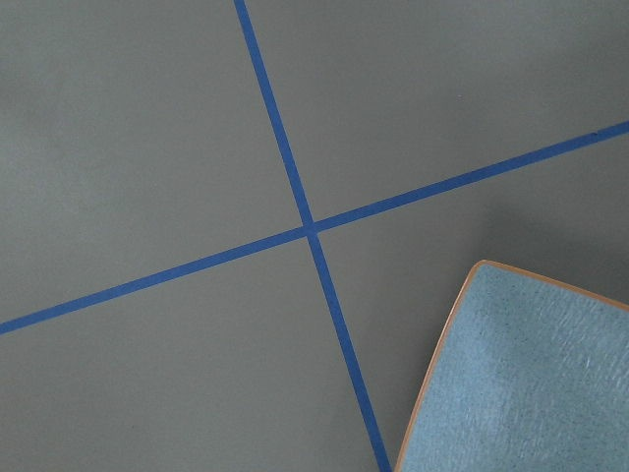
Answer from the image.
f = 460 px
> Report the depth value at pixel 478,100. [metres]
0.422
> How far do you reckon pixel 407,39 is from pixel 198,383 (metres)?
0.377
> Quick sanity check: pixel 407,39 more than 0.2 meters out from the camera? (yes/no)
yes
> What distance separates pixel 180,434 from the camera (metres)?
0.414
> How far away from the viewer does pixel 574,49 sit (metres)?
0.419
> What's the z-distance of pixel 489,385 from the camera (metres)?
0.354
